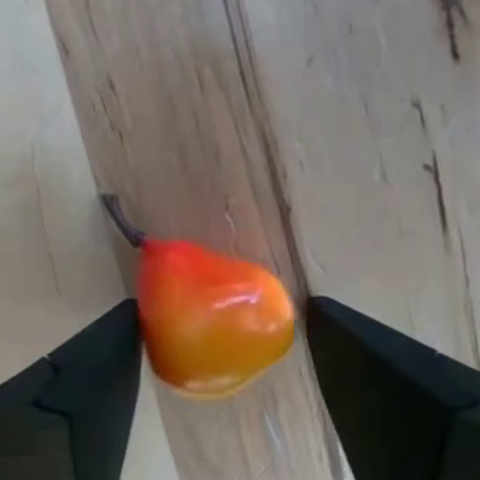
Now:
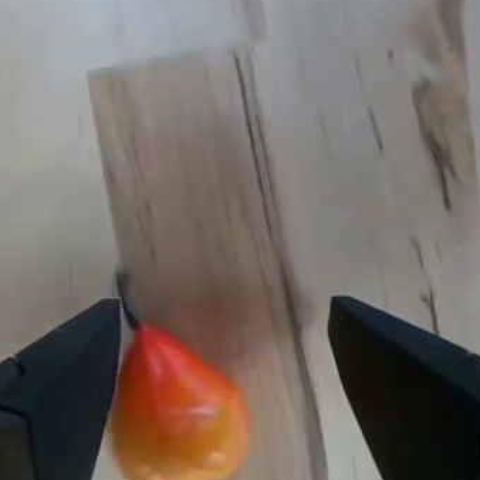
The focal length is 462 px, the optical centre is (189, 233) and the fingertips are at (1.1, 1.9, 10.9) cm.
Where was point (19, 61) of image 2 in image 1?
out of view
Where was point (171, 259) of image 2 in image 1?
[141, 144]
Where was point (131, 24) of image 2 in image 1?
out of view
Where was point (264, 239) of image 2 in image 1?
[243, 108]
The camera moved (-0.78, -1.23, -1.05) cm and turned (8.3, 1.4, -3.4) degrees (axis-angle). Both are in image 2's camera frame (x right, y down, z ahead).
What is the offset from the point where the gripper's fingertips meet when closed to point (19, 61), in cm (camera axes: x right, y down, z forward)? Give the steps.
Match in image 1: out of view, so can't triangulate
Depth by eye ≈ 11.0 cm
Right of the camera = (x − centre x) × depth / focal length = (19 − 189) × 11.0 / 462 = -4.0 cm
Down from the camera = (y − centre y) × depth / focal length = (61 − 233) × 11.0 / 462 = -4.1 cm
From the fingertips = (right, down, depth) − fingertips = (-4.0, -4.1, 11.0) − (1.1, 1.9, 10.9) = (-5.1, -6.0, 0.1) cm
Between the fingers? no
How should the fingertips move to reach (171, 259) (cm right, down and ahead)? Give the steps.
Match in image 1: (141, 144)
Lens distortion: small
Without the rotation = (141, 144) rotated by (-8.3, -1.4, 3.4) degrees = (134, 209)
Parallax in y = 209 − 259 = -50 px
Pixels from centre = 209 − 233 = -24 px
Depth = (focal length × move down − pixels from centre × move ahead) / parallax = (462 × (-1.23) − (-24) × (-1.05)) / (-50) = (-568.26 − 25.2) / (-50) = -593.46 / (-50) = 11.9 cm
Right of the camera = (x − centre x) × depth / focal length = (171 − 189) × 11.9 / 462 = -0.5 cm
Down from the camera = (y − centre y) × depth / focal length = (259 − 233) × 11.9 / 462 = 0.7 cm
From the fingertips = (right, down, depth) − fingertips = (-0.5, 0.7, 11.9) − (1.1, 1.9, 10.9) = (-1.6, -1.2, 1.0) cm
Between the fingers? maybe
